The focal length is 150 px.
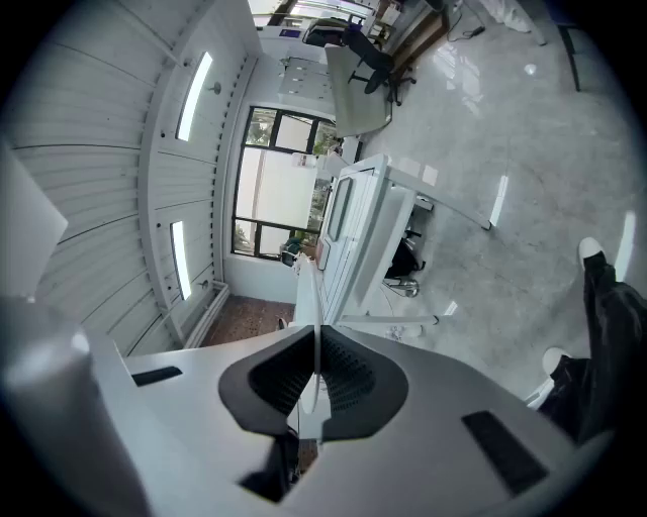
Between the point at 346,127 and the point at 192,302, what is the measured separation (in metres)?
4.549

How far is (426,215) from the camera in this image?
1110mm

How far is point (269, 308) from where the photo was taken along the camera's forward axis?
152.66 inches

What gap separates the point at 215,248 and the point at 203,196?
131.2cm

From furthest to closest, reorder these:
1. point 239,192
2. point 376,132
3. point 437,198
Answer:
point 239,192, point 376,132, point 437,198

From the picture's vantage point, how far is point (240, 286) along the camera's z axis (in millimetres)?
3855

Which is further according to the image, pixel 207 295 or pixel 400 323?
pixel 207 295

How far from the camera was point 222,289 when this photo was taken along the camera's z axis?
3516 mm

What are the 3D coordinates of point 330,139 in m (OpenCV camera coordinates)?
(0.197, -2.632, 3.010)

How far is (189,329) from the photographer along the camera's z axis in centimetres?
236.6

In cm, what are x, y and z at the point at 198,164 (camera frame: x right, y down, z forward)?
(-218.1, -161.1, 203.5)

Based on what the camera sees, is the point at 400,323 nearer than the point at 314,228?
Yes

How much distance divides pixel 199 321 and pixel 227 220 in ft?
7.662

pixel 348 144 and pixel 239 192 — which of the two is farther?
pixel 239 192

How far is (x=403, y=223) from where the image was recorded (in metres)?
0.589

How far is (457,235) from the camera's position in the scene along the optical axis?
2.683 ft

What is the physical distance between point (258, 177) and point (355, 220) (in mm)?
3458

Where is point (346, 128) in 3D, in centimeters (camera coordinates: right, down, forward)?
(42.4, -215.9, 216.1)

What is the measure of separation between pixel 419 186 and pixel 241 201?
381.9 cm

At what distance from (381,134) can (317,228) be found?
2.456 meters

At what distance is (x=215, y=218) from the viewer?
3013 mm

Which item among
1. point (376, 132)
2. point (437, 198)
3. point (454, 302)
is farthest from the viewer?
point (376, 132)

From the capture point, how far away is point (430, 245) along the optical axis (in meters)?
1.046
